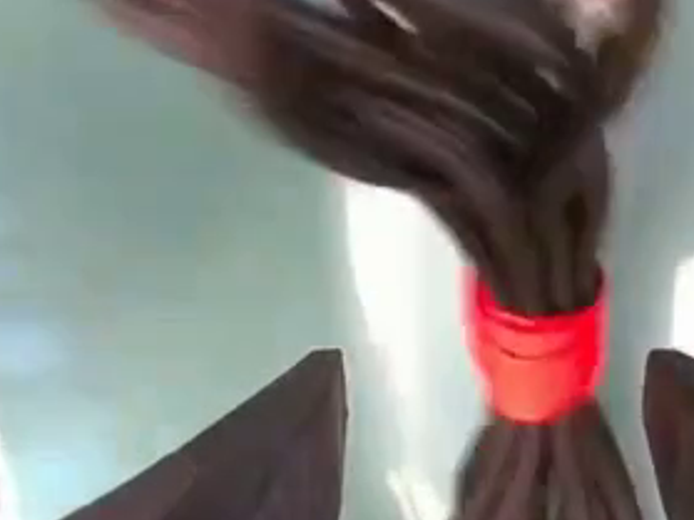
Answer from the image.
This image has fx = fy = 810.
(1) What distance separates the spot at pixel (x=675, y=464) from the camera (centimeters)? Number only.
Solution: 9
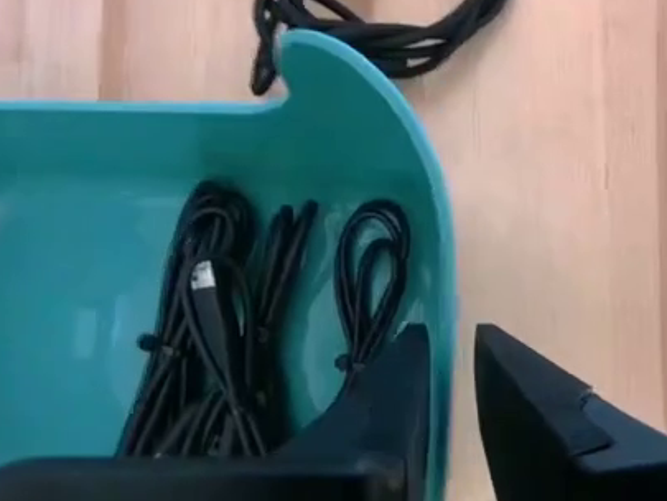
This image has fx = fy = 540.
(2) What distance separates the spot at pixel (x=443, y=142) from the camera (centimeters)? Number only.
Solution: 21
